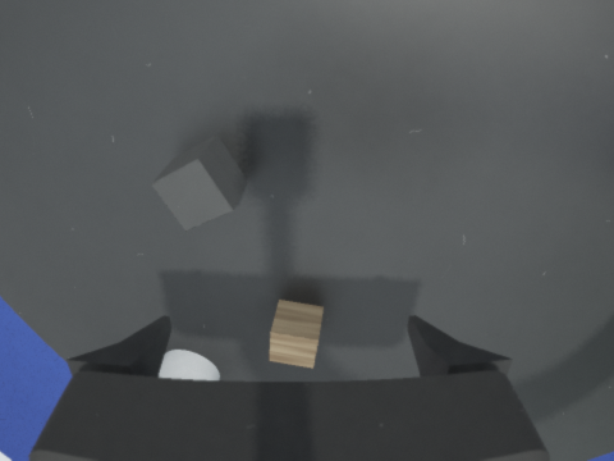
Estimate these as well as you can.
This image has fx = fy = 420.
Taking depth into account, the cube at pixel 296,333 and point 260,361 are 9 centimeters apart.
Seen from the camera, the cube at pixel 296,333 lies at a depth of 27 centimeters.
Point 205,191 sits 21 centimeters from the camera.
